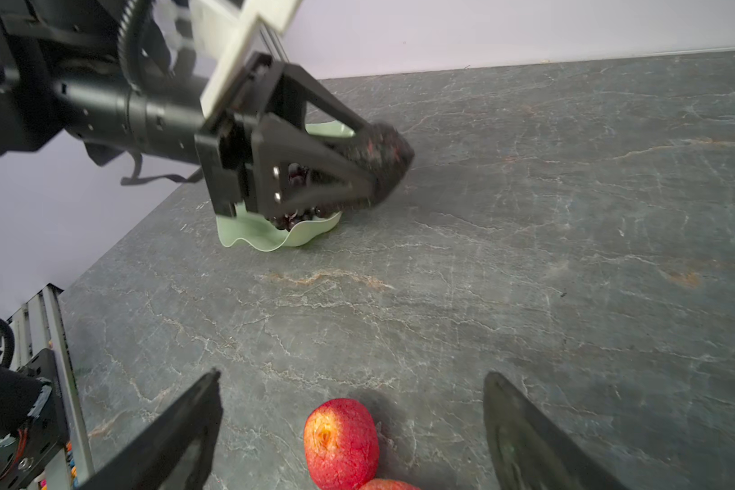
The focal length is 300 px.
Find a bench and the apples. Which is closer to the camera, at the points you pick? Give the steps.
Bench: pixel (522, 238), depth ≈ 28.7 cm
Apples: pixel (342, 444), depth ≈ 19.3 cm
Compare the depths: 19.3 < 28.7
Closer to the camera: apples
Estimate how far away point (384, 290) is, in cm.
30.7
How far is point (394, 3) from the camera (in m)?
0.570
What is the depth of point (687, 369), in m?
0.188
